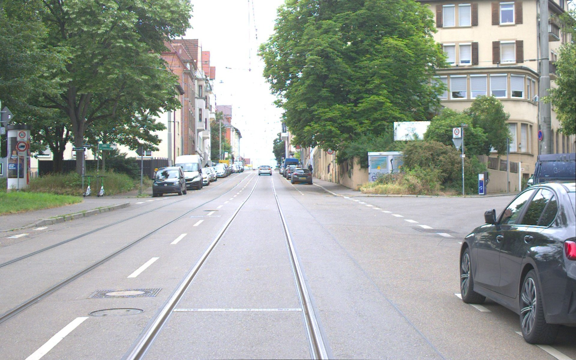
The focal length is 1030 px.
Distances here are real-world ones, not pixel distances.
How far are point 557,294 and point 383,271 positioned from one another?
6.73 m

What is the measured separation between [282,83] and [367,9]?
8.32 m

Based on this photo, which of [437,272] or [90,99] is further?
[90,99]

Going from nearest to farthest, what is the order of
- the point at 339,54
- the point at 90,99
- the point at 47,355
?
the point at 47,355
the point at 90,99
the point at 339,54

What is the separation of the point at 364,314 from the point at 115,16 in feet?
149

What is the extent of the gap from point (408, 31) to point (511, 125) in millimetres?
10286

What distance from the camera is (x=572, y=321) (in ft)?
27.4

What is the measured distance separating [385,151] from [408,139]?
3.04 m

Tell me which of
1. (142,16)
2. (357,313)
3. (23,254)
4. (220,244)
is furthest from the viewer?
(142,16)

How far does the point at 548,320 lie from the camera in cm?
861

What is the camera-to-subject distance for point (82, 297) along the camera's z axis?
11829mm

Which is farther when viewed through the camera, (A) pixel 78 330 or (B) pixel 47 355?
(A) pixel 78 330

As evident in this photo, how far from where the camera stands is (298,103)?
72.8 metres

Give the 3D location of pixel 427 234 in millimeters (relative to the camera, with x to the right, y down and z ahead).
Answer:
(3334, 1366, 24208)

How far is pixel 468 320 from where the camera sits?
10.4 metres

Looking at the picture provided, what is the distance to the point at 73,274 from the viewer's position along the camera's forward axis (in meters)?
14.6

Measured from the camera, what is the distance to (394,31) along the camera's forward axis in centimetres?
7459

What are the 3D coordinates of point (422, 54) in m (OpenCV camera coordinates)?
(9.42, -8.37, 71.05)

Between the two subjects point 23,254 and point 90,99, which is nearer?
point 23,254

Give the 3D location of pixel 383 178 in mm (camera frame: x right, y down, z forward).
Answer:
(6180, 112, 65436)

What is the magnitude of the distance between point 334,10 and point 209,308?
6468cm

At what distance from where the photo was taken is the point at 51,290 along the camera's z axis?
12.7 meters

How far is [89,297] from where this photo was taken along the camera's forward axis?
1180cm
